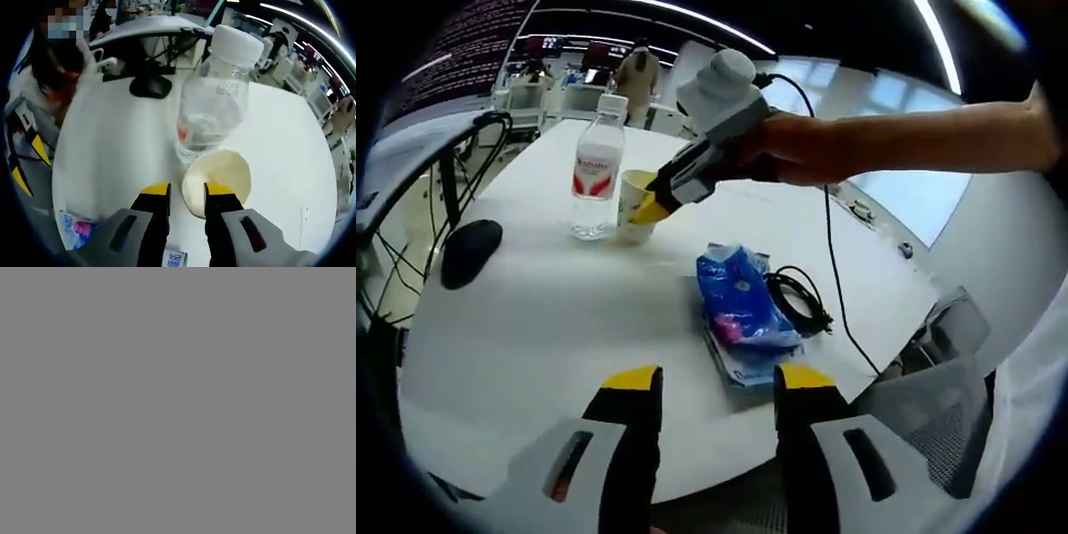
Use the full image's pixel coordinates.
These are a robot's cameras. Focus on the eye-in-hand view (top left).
whats closer to the camera the point at (210, 163) or the point at (154, 215)

The point at (154, 215) is closer.

Roughly how far is the paper cup seen at (233, 169) from the point at (246, 76) in the actual scene? Give it in cm.

About 9cm apart.

the point at (171, 32) or the paper cup seen at (233, 169) nearer to camera

Closer: the paper cup seen at (233, 169)

How far off is the point at (278, 120) from whoever took this picture? Give it in cm.

Roughly 27cm.

Which is at less depth: the point at (246, 76) or the point at (155, 150)?

The point at (246, 76), it seems.

What distance separates the point at (155, 150) from the point at (211, 70)? Give it in cm.

Roughly 15cm in a straight line.

